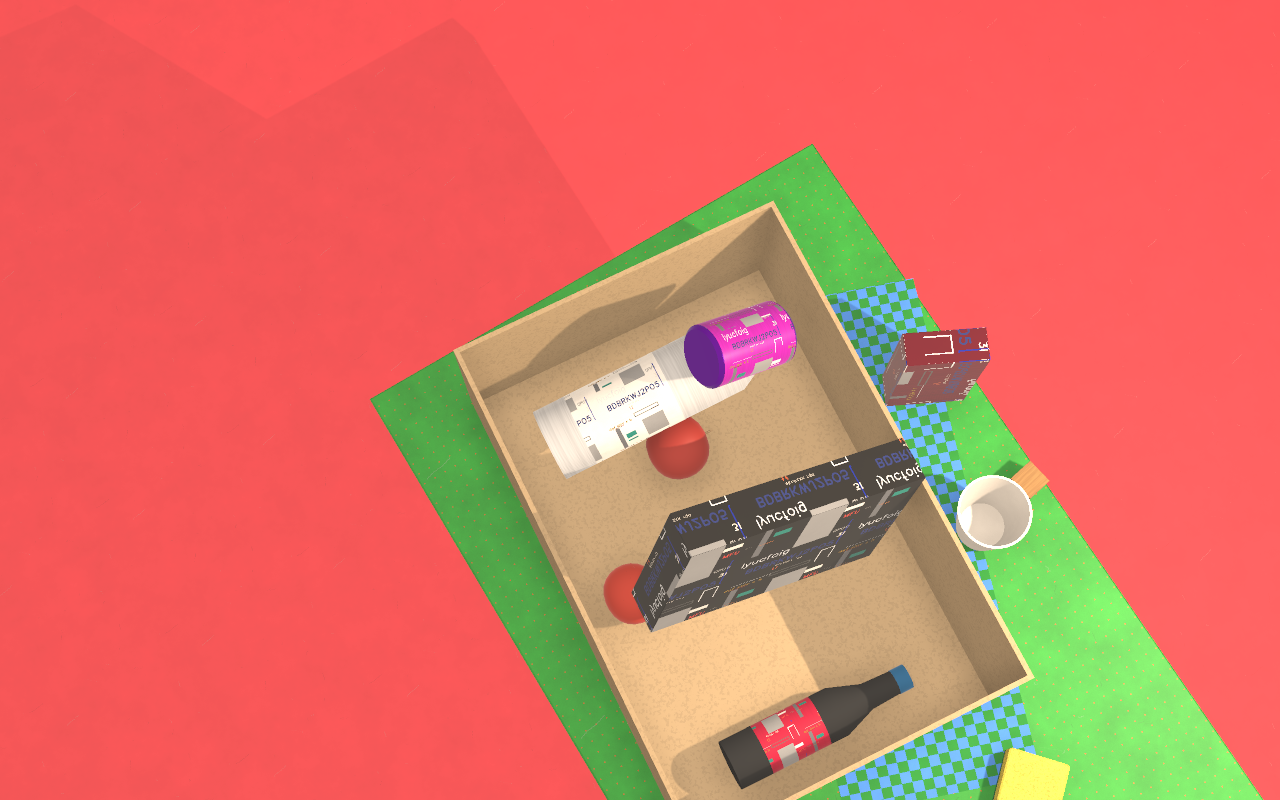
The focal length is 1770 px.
In the real scene, the block at (1030, 479) and the cup at (993, 513) are separated by 0.2 feet, point to point.
In the real scene, the point at (728, 598) and the box at (935, 366) are separated by 1.2 feet, point to point.
In the real scene, the point at (737, 210) and the point at (64, 367) are separated by 4.1 feet, point to point.
In the real scene, the point at (858, 607) and the point at (938, 308) are separated by 3.0 feet, point to point.
In the real scene, the point at (164, 165) and the point at (806, 407) are separated by 4.4 feet, point to point.
